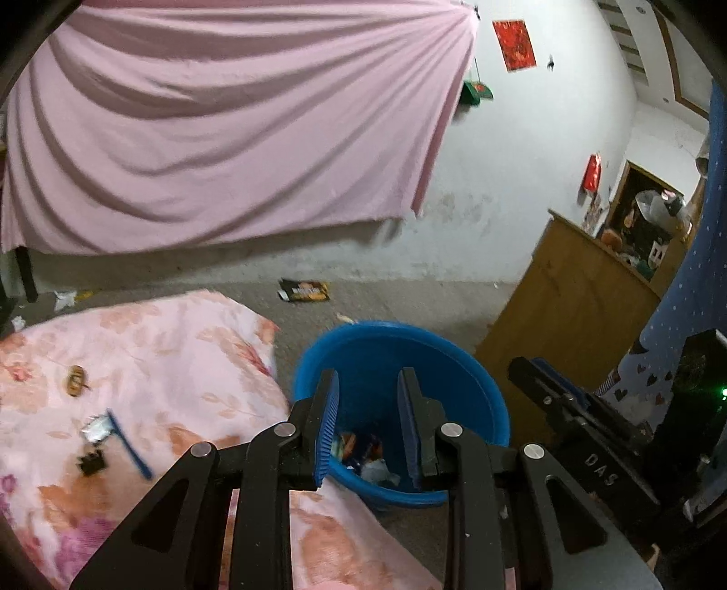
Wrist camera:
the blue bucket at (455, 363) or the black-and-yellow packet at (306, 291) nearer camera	the blue bucket
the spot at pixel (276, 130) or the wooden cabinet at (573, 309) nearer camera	the wooden cabinet at (573, 309)
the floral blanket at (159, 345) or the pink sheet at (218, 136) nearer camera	the floral blanket
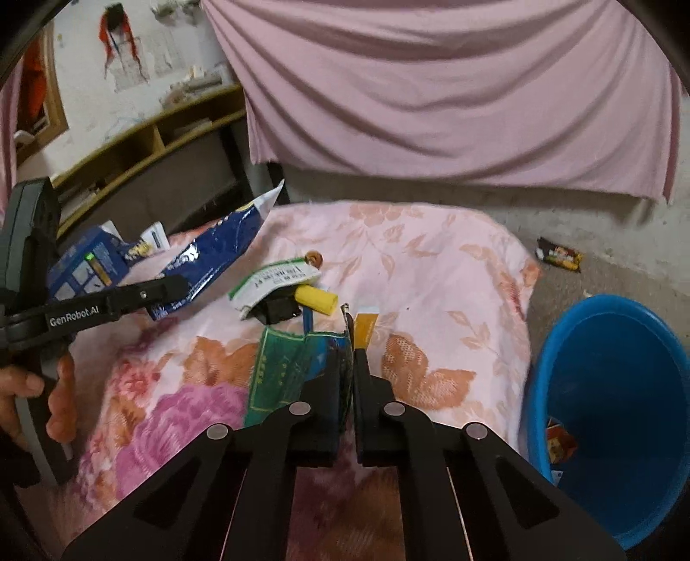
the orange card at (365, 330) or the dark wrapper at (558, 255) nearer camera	the orange card
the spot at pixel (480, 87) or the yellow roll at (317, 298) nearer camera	the yellow roll at (317, 298)
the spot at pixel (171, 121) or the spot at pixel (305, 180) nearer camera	the spot at pixel (171, 121)
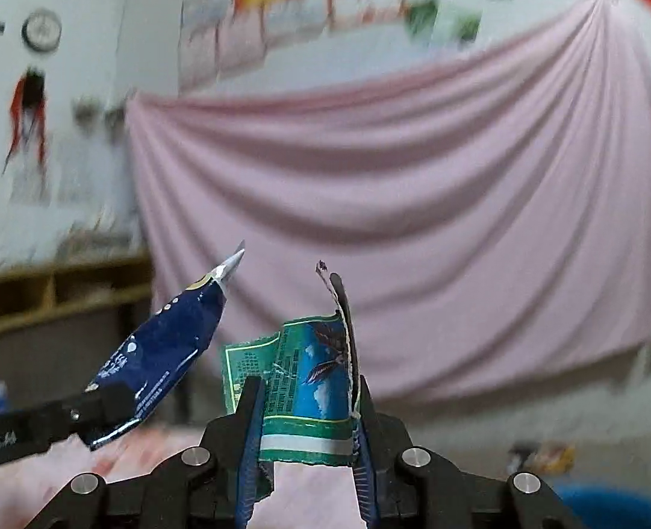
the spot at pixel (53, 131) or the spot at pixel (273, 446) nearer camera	the spot at pixel (273, 446)
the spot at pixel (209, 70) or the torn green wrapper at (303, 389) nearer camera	the torn green wrapper at (303, 389)
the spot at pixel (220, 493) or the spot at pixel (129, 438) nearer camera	the spot at pixel (220, 493)
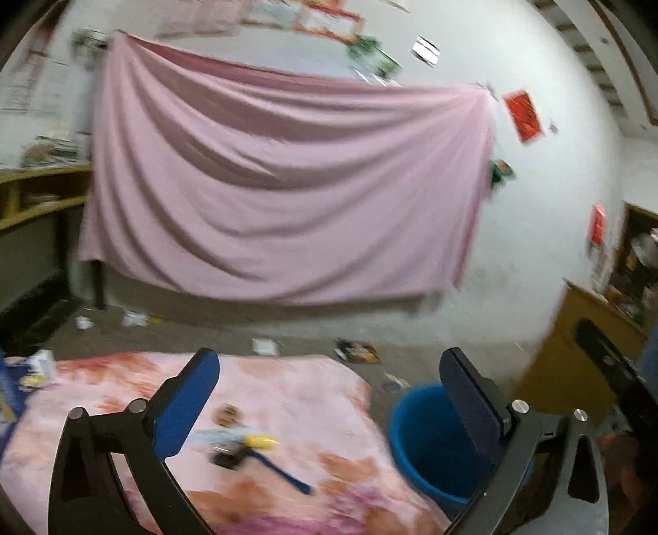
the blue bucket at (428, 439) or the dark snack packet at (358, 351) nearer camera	the blue bucket
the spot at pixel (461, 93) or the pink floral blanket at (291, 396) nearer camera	the pink floral blanket at (291, 396)
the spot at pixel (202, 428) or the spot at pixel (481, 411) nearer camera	the spot at pixel (481, 411)
